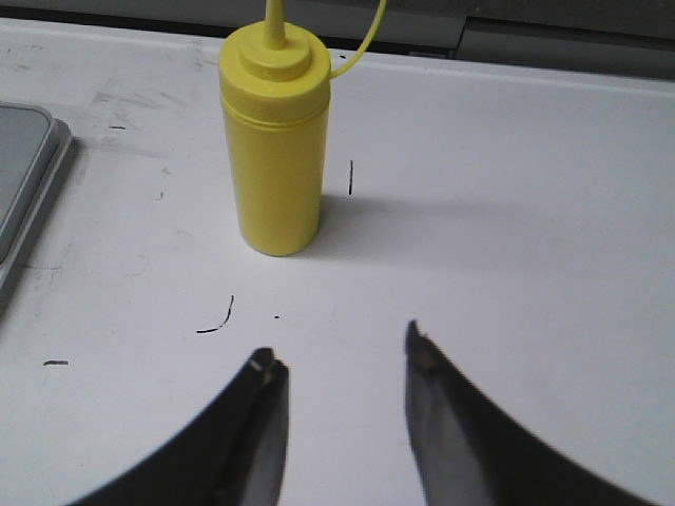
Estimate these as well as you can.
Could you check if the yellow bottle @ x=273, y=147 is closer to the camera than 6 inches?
no
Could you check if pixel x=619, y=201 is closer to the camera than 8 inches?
no
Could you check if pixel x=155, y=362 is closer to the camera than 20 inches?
yes
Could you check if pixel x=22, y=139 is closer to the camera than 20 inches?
yes
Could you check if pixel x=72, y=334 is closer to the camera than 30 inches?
yes
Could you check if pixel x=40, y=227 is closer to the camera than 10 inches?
no
